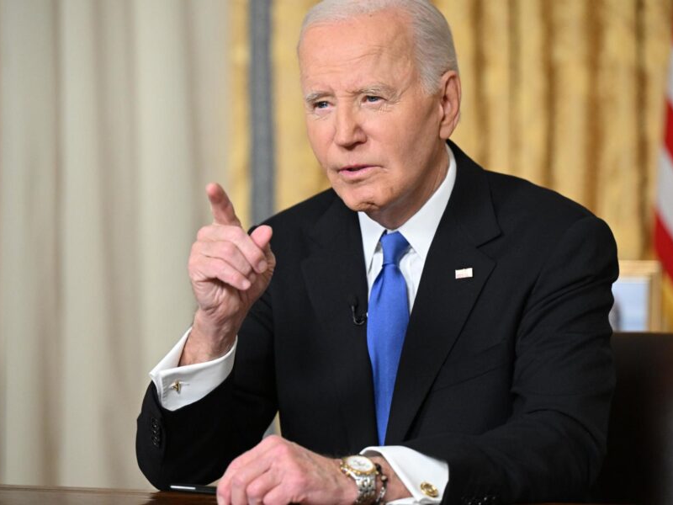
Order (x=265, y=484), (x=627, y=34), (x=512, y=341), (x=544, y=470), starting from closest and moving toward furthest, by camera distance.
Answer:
(x=265, y=484) < (x=544, y=470) < (x=512, y=341) < (x=627, y=34)

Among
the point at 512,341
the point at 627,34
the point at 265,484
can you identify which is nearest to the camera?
the point at 265,484

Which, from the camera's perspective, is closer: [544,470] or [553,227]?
[544,470]

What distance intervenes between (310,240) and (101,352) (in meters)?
3.52

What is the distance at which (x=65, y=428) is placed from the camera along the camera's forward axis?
27.5 ft

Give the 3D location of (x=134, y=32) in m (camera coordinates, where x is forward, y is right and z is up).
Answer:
(8.35, -0.82, 0.89)

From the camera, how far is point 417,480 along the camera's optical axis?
3212 millimetres

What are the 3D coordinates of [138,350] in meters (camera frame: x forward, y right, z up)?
(8.32, -0.80, -0.39)

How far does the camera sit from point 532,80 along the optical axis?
804 cm

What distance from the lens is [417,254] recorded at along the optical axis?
4.59 meters

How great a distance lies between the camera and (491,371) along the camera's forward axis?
4319 millimetres

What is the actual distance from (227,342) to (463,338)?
544 mm

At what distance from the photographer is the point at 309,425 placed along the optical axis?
4617 millimetres

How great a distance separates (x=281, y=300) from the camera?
15.9 feet

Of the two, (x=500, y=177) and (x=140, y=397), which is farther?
(x=140, y=397)

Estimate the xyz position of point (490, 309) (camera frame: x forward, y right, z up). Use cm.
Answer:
(437, 33, -12)

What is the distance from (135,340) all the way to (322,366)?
3818 mm

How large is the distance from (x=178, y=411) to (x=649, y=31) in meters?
4.23

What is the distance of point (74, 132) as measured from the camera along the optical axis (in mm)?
8355

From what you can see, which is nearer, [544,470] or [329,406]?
[544,470]

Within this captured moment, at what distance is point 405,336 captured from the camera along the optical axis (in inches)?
172

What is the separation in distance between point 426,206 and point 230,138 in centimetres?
365

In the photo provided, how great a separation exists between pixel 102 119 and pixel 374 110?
4182 millimetres
